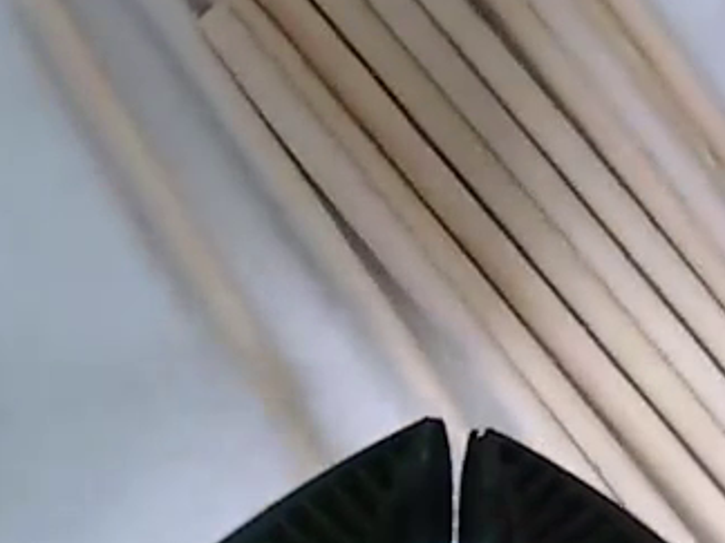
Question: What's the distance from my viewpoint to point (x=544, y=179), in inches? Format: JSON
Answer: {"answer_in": 5.8}

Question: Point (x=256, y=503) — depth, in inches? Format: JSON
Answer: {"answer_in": 5.9}

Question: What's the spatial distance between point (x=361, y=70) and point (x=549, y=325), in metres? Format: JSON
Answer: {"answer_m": 0.046}

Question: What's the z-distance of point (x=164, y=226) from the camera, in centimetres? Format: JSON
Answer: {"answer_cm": 14.8}

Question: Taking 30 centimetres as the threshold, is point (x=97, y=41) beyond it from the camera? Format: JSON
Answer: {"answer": false}

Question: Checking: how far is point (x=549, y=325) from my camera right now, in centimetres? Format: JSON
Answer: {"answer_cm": 14.6}

